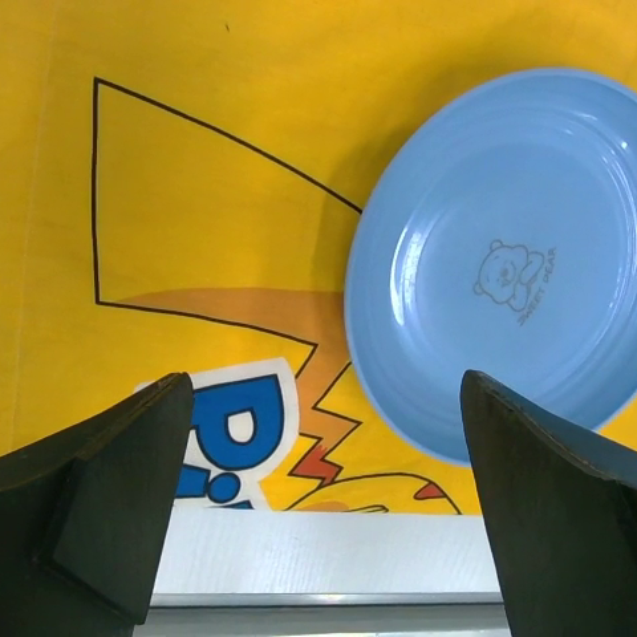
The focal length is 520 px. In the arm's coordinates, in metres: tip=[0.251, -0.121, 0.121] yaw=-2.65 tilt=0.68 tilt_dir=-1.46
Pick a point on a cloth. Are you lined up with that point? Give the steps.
Cloth: at (145, 178)
Where the gripper would land, going straight down: (263, 308)
Gap right in the image: about -0.048 m
Gap up in the image: about 0.060 m
Image right, in the arm's axes = (cos(yaw), sin(yaw)) = (cos(-2.65), sin(-2.65)) = (-0.882, -0.472)
Image up, in the arm's axes = (-sin(yaw), cos(yaw)) = (0.472, -0.882)
Move = gap right * image right + gap up * image up = -0.048 * (-0.882, -0.472) + 0.060 * (0.472, -0.882) = (0.071, -0.030) m
New position = tip + move = (0.251, -0.121) + (0.071, -0.030) = (0.322, -0.151) m
Length of the move = sqrt(0.071^2 + (-0.030)^2) = 0.077 m
Lined up (within 0.02 m)? 0.077 >= 0.02, so no
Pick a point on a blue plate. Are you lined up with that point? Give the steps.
Blue plate: at (524, 252)
Where the gripper would land, going straight down: (263, 308)
Gap right in the image: about 0.139 m
Gap up in the image: about 0.021 m
Image right, in the arm's axes = (cos(yaw), sin(yaw)) = (cos(-2.65), sin(-2.65)) = (-0.882, -0.472)
Image up, in the arm's axes = (-sin(yaw), cos(yaw)) = (0.472, -0.882)
Move = gap right * image right + gap up * image up = 0.139 * (-0.882, -0.472) + 0.021 * (0.472, -0.882) = (-0.113, -0.084) m
New position = tip + move = (0.251, -0.121) + (-0.113, -0.084) = (0.138, -0.205) m
Length of the move = sqrt((-0.113)^2 + (-0.084)^2) = 0.141 m
Lined up (within 0.02 m)? 0.141 >= 0.02, so no
